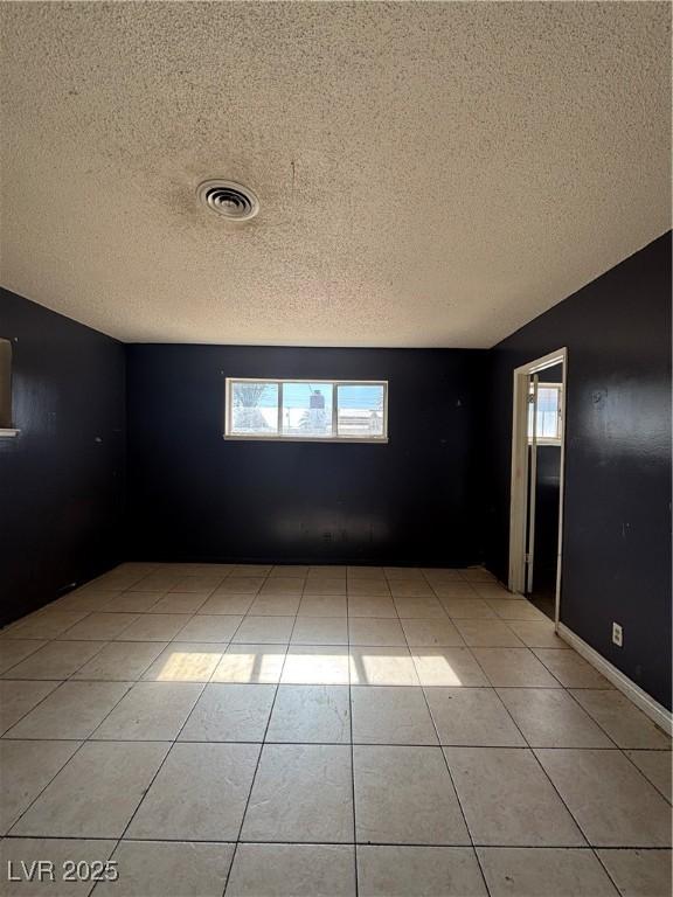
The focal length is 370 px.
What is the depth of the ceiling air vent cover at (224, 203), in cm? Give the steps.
Endpoints: (198, 187), (258, 211)
True span ≈ 27.8 cm
Span in the image = √((258 - 198)² + (211 - 187)²) = 65 px
Depth = focal length × true span / span in the image = 370 × 27.8 / 65 = 158.2 cm
